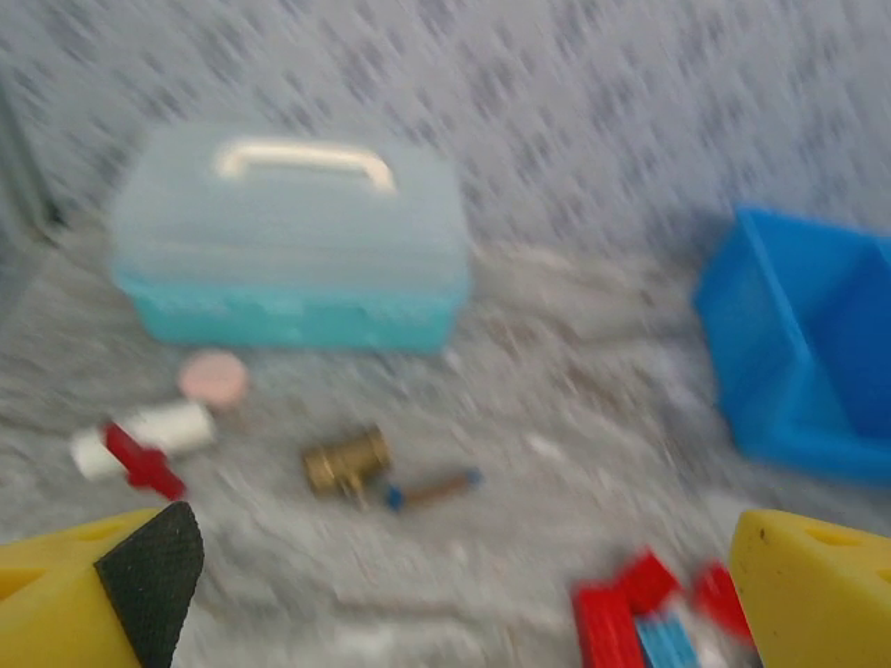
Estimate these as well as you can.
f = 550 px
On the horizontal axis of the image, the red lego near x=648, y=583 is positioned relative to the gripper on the right.
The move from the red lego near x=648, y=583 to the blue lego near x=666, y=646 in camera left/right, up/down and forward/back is 0.00 m to the right, 0.03 m down and 0.02 m back.
